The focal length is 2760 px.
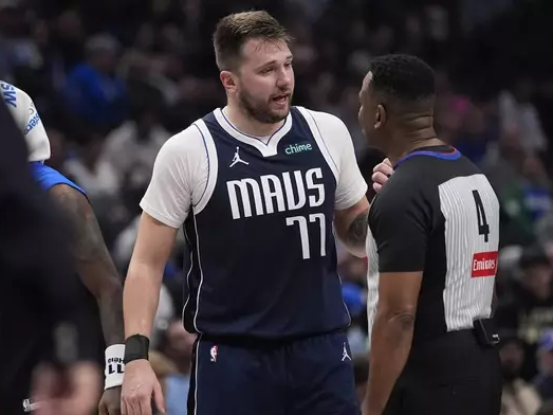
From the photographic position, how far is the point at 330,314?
1111 cm

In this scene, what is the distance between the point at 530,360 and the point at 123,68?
9.76 meters

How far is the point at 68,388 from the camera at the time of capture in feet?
18.5

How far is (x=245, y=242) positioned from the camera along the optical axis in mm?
10945

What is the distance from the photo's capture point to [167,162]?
36.5 ft

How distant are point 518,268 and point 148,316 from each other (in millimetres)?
12593

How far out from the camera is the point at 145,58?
30.3m

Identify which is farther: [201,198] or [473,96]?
[473,96]

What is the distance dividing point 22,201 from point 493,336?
549 cm

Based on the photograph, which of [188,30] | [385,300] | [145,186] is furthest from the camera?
[188,30]

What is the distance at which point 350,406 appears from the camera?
11111mm

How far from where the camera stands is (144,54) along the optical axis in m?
30.9

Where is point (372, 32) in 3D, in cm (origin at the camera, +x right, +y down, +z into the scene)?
(126, -228, 3598)

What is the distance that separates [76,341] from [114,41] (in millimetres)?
25071

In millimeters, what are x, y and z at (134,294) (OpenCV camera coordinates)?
(-567, 349, 11036)

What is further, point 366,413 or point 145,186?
point 145,186

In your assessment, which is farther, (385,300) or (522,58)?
(522,58)

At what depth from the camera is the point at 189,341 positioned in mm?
17684

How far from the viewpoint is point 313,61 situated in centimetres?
3307

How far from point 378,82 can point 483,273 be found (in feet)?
2.87

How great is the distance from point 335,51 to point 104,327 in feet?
78.6

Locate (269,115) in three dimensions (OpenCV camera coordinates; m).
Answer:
(-0.03, -0.37, 11.25)

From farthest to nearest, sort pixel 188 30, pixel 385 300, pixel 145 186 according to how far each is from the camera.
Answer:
pixel 188 30 > pixel 145 186 > pixel 385 300
